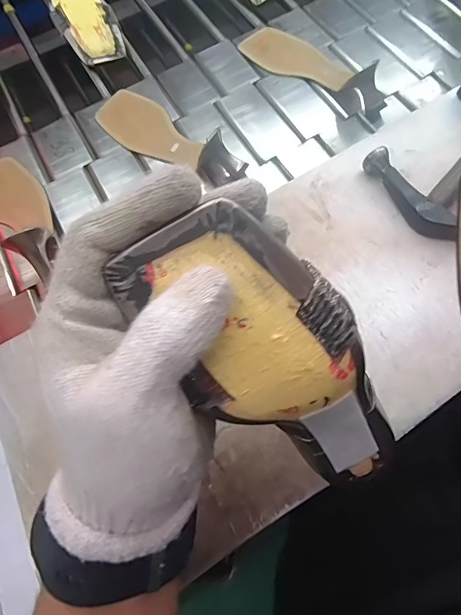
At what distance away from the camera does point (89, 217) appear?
6.48 inches

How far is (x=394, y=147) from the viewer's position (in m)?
0.42

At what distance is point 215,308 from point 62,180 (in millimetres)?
448

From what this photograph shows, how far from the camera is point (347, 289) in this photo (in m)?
0.37

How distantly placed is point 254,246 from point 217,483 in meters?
0.23

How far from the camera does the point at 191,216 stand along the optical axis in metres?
0.16

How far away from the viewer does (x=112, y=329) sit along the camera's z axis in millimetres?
174

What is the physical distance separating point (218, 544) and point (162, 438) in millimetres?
204

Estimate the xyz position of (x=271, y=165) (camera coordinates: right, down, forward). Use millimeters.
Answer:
(52, -178, 493)

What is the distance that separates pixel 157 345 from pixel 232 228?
2.15 inches

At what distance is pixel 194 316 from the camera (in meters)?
0.15

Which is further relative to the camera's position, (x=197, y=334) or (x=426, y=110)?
(x=426, y=110)

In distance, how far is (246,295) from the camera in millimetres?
172

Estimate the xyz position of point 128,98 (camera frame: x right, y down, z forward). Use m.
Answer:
(-0.137, -0.281, 0.533)

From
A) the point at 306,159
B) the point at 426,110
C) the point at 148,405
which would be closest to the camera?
the point at 148,405

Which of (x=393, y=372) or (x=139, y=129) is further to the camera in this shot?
(x=139, y=129)

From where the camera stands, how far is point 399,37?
1.794ft

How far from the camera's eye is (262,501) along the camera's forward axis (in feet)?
1.07

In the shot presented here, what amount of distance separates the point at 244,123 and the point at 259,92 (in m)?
0.06

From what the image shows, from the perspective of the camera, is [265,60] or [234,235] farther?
[265,60]

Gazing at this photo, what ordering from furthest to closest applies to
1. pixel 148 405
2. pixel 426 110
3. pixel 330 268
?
pixel 426 110, pixel 330 268, pixel 148 405

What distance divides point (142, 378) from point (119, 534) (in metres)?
0.08

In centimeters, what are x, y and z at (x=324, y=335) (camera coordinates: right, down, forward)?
(4.2, 1.2, 18.0)
